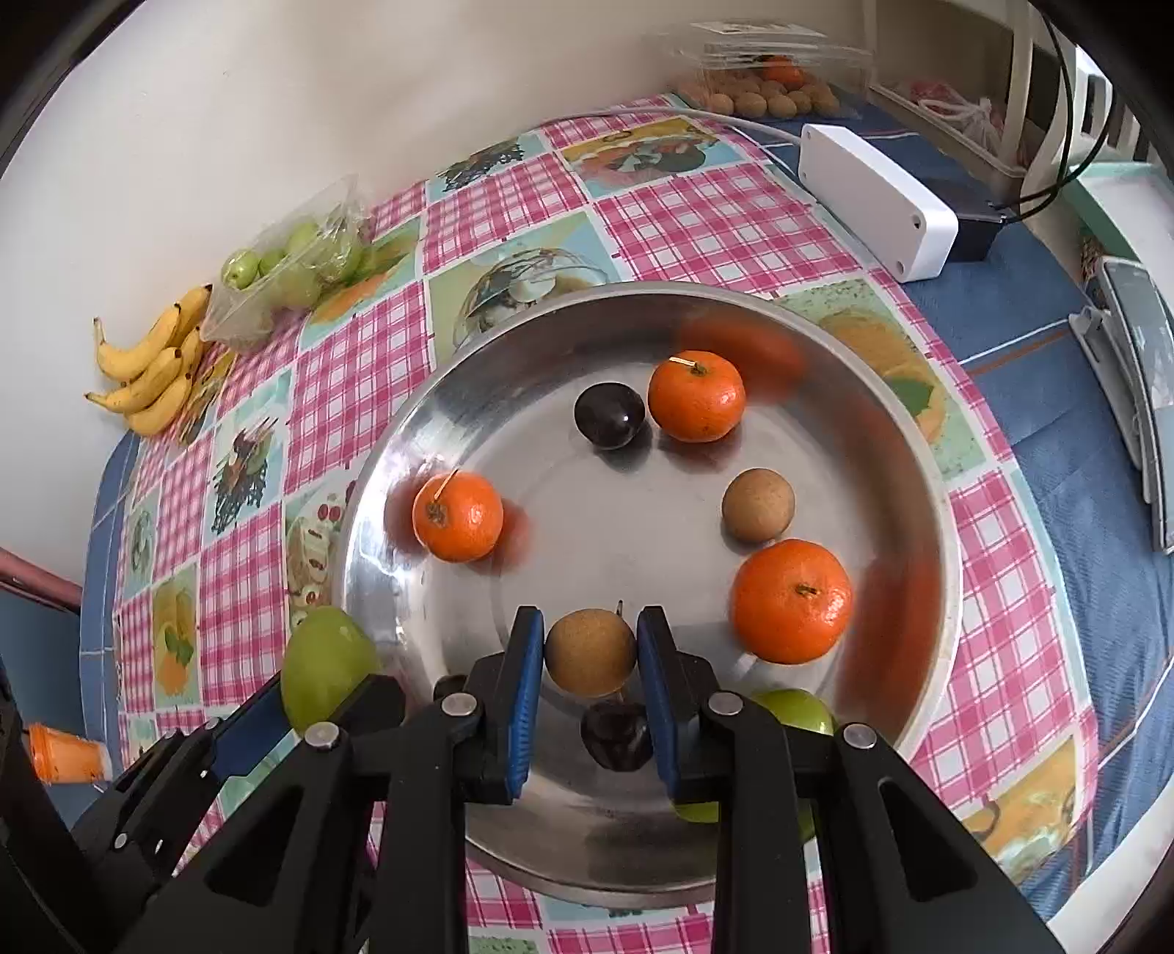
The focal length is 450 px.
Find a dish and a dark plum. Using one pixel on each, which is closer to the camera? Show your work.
Dish: pixel (932, 470), depth ≈ 11.4 cm
Dark plum: pixel (610, 415), depth ≈ 16.7 cm
Depths: 11.4 < 16.7
Closer to the camera: dish
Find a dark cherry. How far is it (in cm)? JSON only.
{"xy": [617, 734], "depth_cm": 13.0}
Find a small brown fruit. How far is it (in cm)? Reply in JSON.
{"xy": [591, 654], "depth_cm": 10.8}
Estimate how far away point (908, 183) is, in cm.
13.8
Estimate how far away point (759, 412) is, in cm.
16.8
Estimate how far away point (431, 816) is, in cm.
5.0
